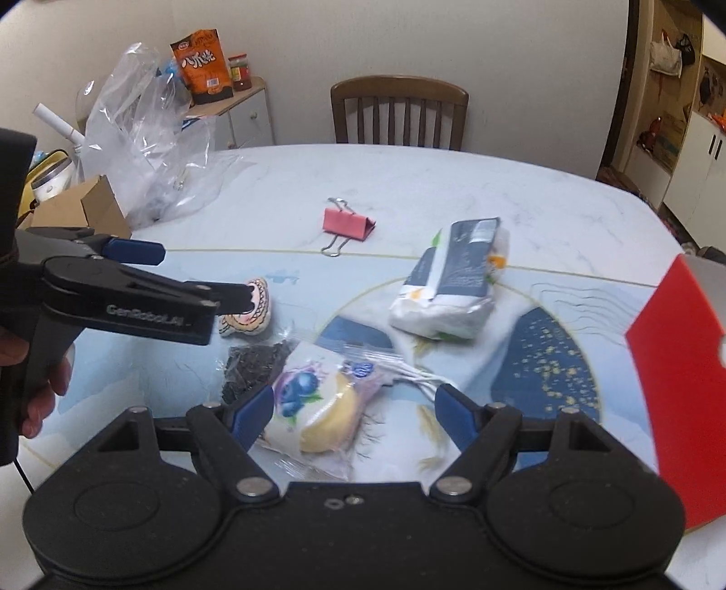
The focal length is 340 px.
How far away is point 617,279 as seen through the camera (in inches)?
12.14

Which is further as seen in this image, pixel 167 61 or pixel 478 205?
pixel 167 61

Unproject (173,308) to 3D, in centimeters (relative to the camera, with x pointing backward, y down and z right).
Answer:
(-12.4, -0.1, -7.5)

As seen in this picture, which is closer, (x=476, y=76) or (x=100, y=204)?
(x=100, y=204)

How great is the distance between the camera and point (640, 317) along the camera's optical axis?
0.232 m

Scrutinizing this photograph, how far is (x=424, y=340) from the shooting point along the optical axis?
26.9 cm

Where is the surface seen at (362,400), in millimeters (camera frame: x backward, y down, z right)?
(-209, 57, 4)

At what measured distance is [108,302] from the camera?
10.5 cm

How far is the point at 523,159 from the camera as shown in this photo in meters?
1.046

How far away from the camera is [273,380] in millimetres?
211

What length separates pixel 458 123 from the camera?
3.107ft

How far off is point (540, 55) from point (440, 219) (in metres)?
0.950

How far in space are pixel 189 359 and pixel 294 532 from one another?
25.6 cm

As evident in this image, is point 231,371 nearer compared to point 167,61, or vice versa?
point 231,371

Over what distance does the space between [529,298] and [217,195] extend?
43.1 cm

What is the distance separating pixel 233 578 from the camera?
0.033m

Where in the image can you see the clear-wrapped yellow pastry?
[318, 409]

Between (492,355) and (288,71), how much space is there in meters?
1.138
